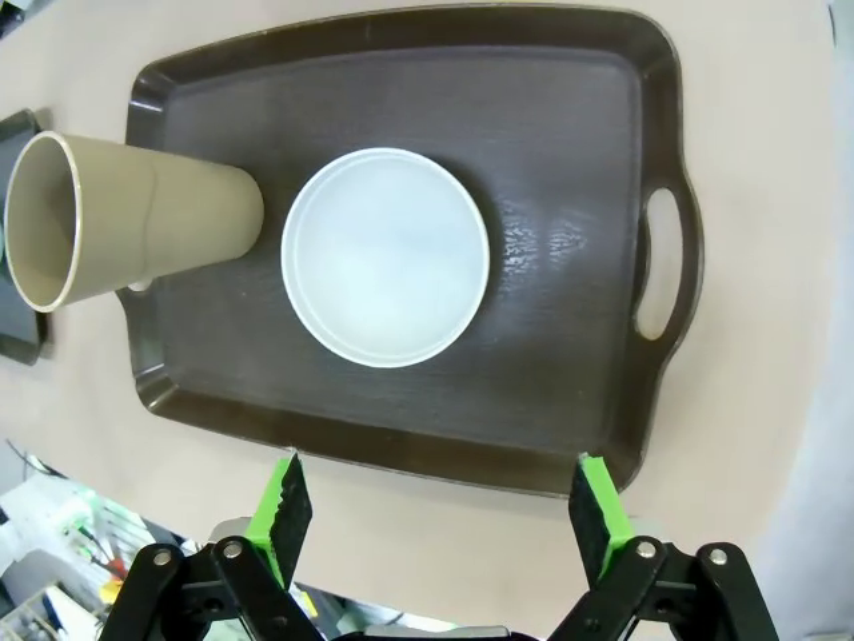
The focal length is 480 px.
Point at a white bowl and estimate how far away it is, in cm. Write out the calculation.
Position in the image: (387, 246)
Endpoints: (385, 148), (385, 366)
Span in pixels = 366 - 148 = 218 px
Actual span: about 11.6 cm
Distance from the camera = focal length * actual span / span in pixels = 480 * 11.6 / 218 = 25.5 cm
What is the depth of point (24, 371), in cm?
45.9
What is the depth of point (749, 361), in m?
0.26
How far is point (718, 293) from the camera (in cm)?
25.5
